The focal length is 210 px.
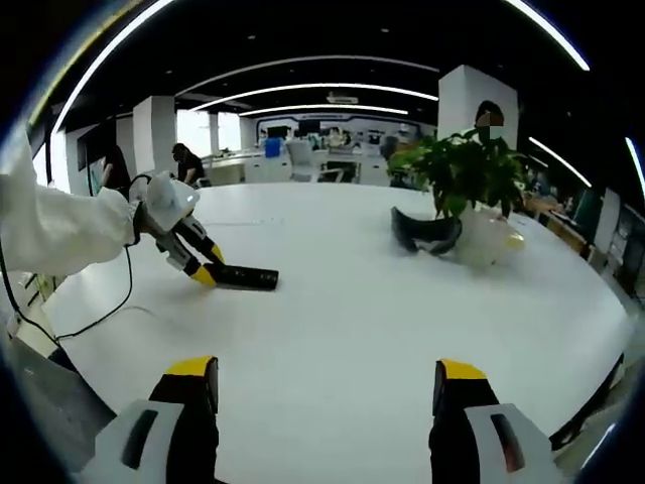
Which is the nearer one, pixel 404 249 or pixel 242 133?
pixel 404 249

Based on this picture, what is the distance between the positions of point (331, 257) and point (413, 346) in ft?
0.81

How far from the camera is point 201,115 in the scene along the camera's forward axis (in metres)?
3.75

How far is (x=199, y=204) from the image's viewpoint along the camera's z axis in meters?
0.83

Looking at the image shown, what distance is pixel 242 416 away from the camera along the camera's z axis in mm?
167

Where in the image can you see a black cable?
[97, 319]

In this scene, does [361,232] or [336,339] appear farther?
[361,232]

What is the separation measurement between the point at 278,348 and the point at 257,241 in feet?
1.02

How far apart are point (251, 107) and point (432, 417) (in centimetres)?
671.7

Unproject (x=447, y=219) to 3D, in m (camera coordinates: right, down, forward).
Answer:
(0.300, -0.094, 0.449)

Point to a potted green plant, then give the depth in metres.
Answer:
[469,176], 0.359 metres

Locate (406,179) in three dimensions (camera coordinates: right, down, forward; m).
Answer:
(1.286, -1.220, 2.990)

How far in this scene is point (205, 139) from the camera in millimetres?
4155

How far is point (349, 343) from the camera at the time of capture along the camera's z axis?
260 mm

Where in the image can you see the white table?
(343, 333)

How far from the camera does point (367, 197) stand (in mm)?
849

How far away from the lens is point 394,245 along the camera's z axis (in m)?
0.49

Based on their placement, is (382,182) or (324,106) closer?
(382,182)

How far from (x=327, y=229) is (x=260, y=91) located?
198.53 inches

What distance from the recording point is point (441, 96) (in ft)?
7.17
